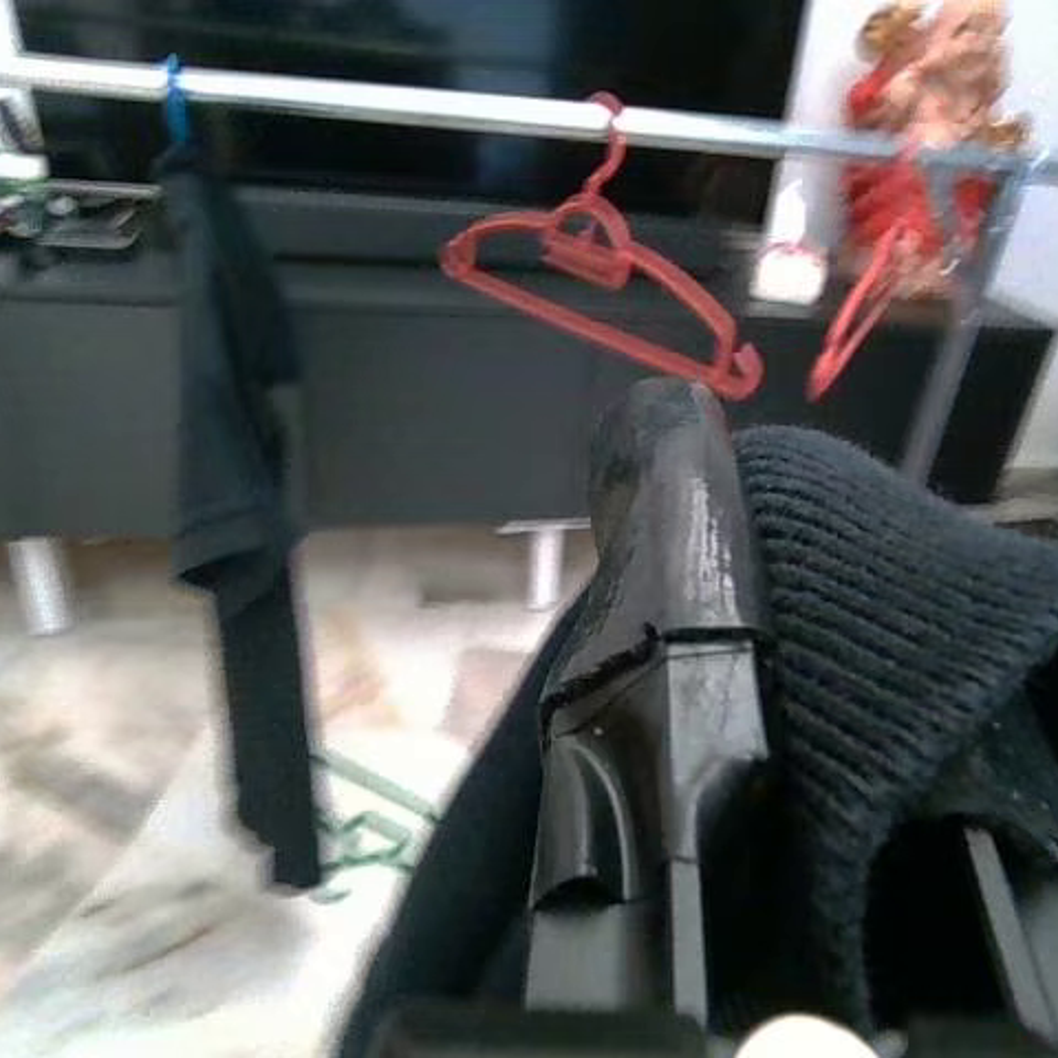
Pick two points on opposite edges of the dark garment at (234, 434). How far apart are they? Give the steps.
True size ≈ 58.0 cm
Endpoints: (224, 186), (252, 831)
Size in pixels = √((252 − 224)² + (831 − 186)²) = 646 px
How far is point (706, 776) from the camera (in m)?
0.070
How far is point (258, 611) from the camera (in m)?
0.756
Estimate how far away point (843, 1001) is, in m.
0.072
